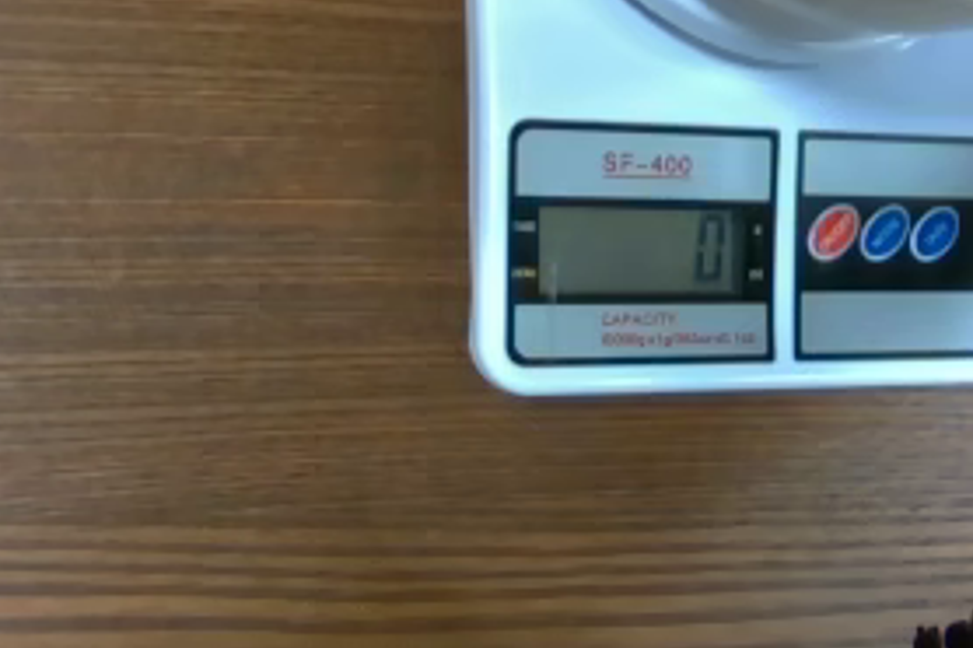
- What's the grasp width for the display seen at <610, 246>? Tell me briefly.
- Around 0.020 m, I'd say.
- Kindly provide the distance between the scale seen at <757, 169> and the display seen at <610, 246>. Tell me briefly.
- 0.042 m or so.
